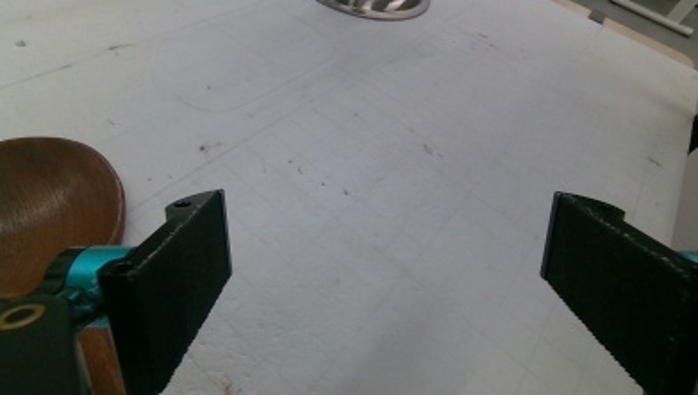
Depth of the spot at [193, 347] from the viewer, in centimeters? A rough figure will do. 16 centimeters
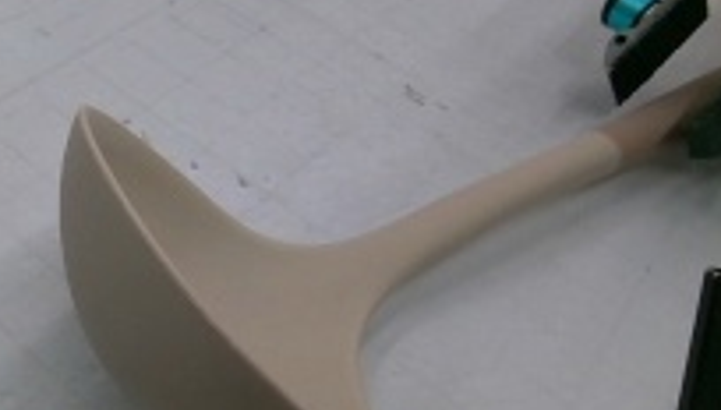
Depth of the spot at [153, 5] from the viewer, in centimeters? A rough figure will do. 26 centimeters
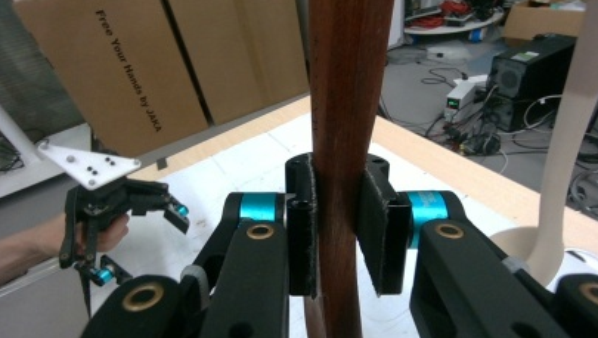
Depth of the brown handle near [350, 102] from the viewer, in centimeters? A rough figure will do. 8 centimeters
